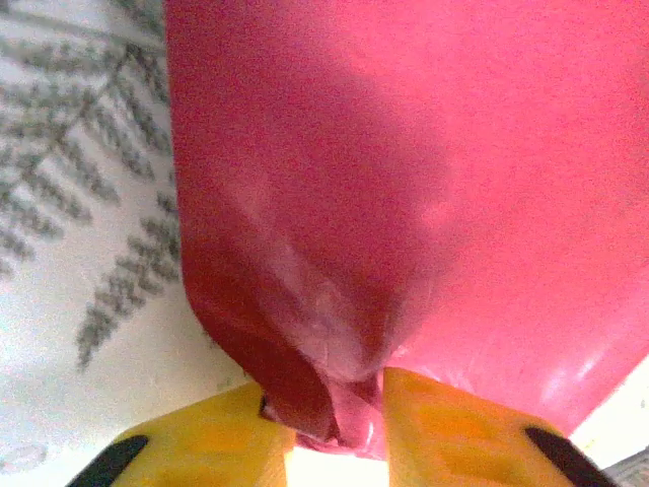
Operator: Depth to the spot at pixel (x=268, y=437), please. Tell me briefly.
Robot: Approximately 6.5 cm.
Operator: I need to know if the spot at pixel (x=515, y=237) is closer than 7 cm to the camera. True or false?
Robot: False
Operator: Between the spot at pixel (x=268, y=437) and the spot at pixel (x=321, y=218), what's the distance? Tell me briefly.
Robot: 3.8 cm
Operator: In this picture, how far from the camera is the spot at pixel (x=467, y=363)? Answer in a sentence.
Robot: That's 12.1 cm.
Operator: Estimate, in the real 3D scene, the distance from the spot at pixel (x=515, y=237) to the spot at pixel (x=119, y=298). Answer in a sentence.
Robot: I'd say 8.8 cm.
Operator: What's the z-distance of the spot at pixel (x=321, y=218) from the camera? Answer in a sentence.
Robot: The depth is 7.1 cm.
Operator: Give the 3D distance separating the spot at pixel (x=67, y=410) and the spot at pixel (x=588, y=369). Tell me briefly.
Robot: Just about 18.5 cm.
